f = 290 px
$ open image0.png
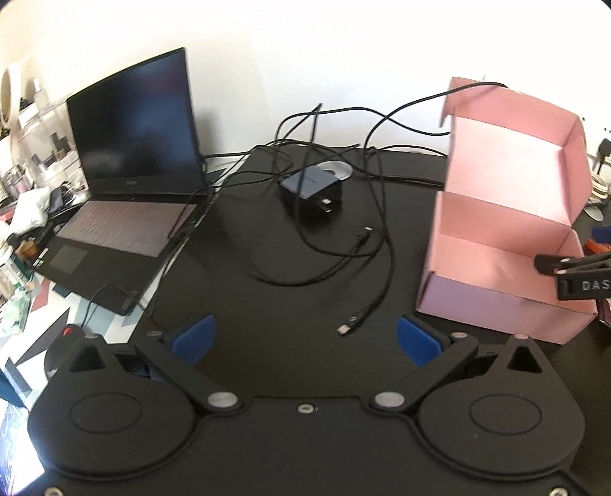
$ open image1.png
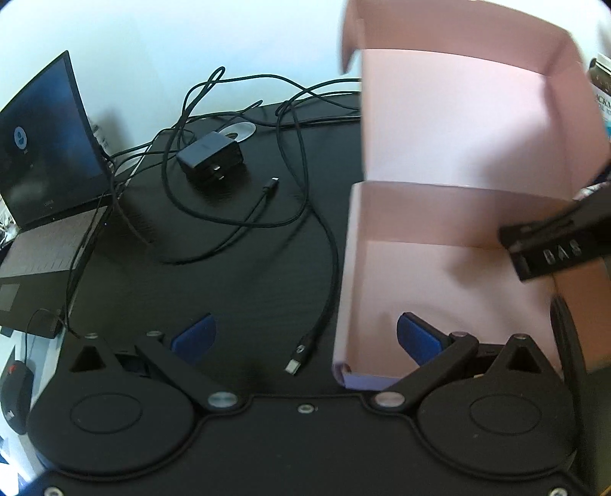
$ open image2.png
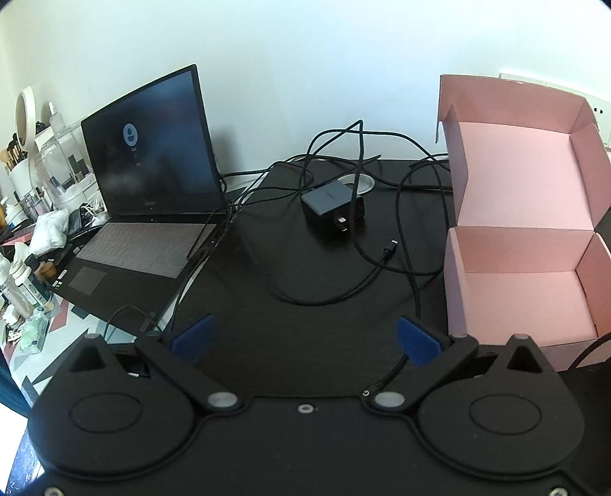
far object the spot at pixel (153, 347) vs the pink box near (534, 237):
the pink box near (534, 237)
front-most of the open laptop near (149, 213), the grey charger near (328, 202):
the grey charger
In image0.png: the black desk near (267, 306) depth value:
27 cm
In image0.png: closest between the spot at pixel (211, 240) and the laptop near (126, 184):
the spot at pixel (211, 240)
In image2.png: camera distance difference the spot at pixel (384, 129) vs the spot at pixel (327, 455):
39 cm
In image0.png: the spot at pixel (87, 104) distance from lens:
37 cm
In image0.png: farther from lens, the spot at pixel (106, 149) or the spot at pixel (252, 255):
the spot at pixel (106, 149)
